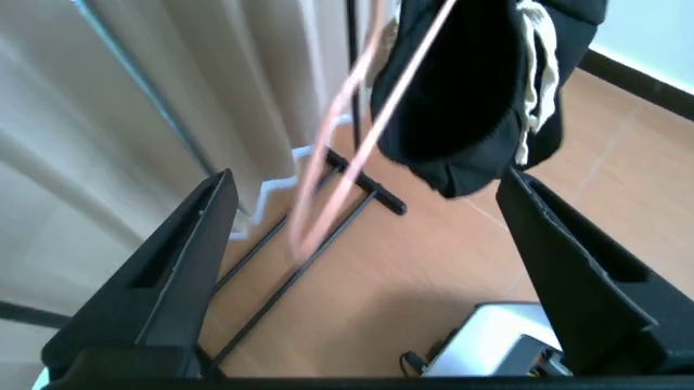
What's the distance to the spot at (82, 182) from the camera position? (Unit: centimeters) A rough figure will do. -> 69 cm.
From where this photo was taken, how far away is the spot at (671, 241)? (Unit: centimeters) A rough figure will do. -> 111 cm.
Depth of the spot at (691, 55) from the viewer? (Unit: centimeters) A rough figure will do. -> 120 cm.
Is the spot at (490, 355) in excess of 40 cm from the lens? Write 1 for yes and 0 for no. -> 1
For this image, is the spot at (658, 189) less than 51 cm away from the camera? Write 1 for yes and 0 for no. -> 0
